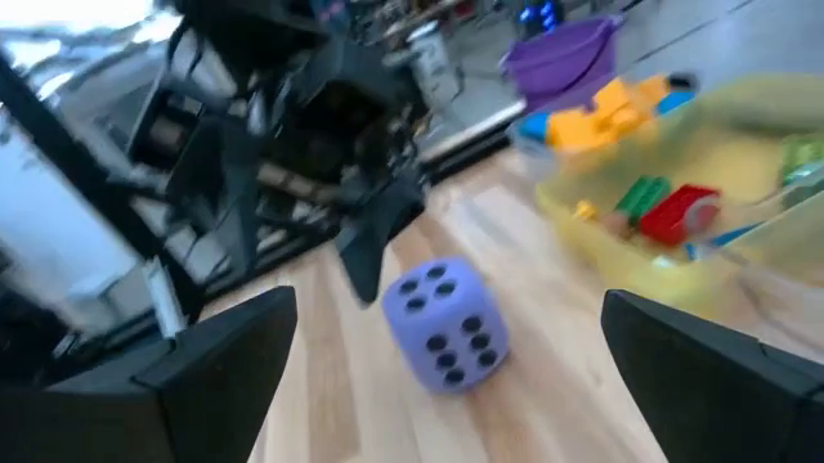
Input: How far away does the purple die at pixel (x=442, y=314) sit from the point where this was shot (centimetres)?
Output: 30.2
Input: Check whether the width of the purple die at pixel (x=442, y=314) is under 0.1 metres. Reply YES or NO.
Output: YES
